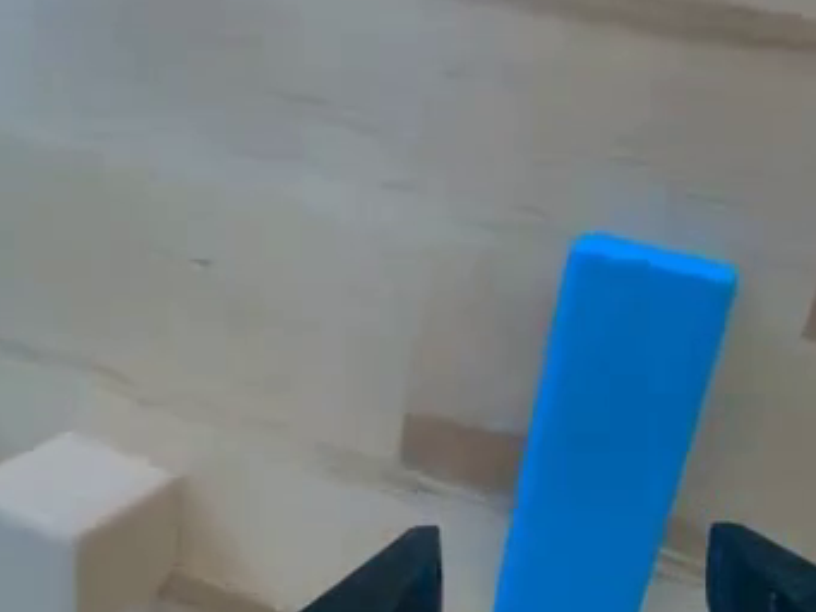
Query: Along the approach axis, how far is the blue bar-shaped block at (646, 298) ahead of the jaws? Tell me briefly.
Result: About 17mm, forward only.
Query: Up or down in my own frame, to aim at the blue bar-shaped block? Tell me briefly.
Result: Up, in the camera frame.
Query: How far to the left or right of where the gripper is pointing is the blue bar-shaped block? Tell me briefly.
Result: Looks like 10mm to the right.
